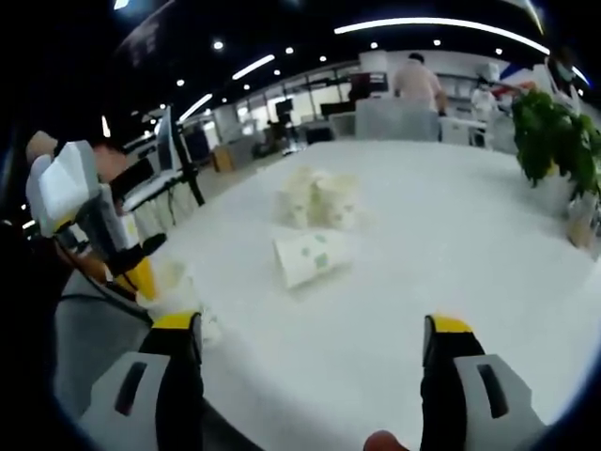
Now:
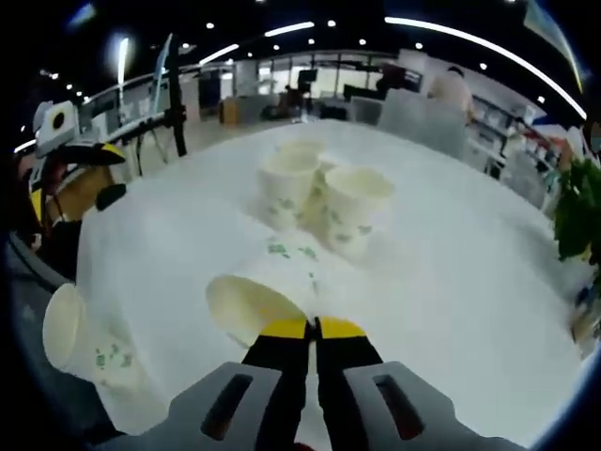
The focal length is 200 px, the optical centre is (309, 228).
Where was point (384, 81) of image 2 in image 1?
[354, 91]
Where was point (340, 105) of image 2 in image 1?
[322, 125]
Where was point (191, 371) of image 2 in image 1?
[261, 313]
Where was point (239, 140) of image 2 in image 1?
[247, 180]
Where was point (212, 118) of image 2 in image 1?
[206, 169]
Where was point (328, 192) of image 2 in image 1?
[321, 193]
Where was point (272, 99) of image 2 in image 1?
[258, 136]
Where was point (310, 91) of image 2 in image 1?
[291, 120]
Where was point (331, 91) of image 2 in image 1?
[310, 114]
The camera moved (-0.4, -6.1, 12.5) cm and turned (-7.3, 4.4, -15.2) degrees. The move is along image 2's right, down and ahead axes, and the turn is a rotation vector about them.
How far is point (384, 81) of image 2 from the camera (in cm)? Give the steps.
Match in image 1: (354, 91)
Lens distortion: too large to triangulate
Estimated depth: about 204.7 cm
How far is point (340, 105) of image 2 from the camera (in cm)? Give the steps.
Match in image 1: (322, 125)
Lens distortion: too large to triangulate
Estimated depth: about 357.0 cm
